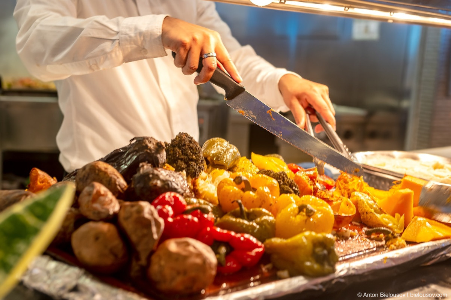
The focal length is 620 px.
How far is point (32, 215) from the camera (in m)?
0.61
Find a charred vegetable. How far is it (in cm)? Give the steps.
Pixel: (133, 157)
Endpoints: (62, 179), (164, 147)
Apparent size = √((164 - 62)² + (179 - 147)²) = 107 px
Real size ≈ 15.1 cm
Depth = focal length · real size / apparent size = 620 · 15.1 / 107 = 87.5 cm
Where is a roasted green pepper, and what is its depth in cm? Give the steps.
Pixel: (303, 254)
Endpoints: (265, 251), (338, 256)
Apparent size = √((338 - 265)² + (256 - 251)²) = 73 px
Real size ≈ 9.4 cm
Depth = focal length · real size / apparent size = 620 · 9.4 / 73 = 79.8 cm
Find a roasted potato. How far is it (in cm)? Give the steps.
Pixel: (182, 266)
Endpoints: (148, 270), (216, 263)
Apparent size = √((216 - 148)² + (270 - 263)²) = 68 px
Real size ≈ 8.0 cm
Depth = focal length · real size / apparent size = 620 · 8.0 / 68 = 72.9 cm
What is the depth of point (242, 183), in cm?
89.5
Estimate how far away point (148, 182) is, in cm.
81.3
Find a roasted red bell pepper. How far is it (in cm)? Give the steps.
Pixel: (232, 248)
Endpoints: (198, 234), (259, 259)
Apparent size = √((259 - 198)² + (259 - 234)²) = 66 px
Real size ≈ 8.4 cm
Depth = focal length · real size / apparent size = 620 · 8.4 / 66 = 78.9 cm
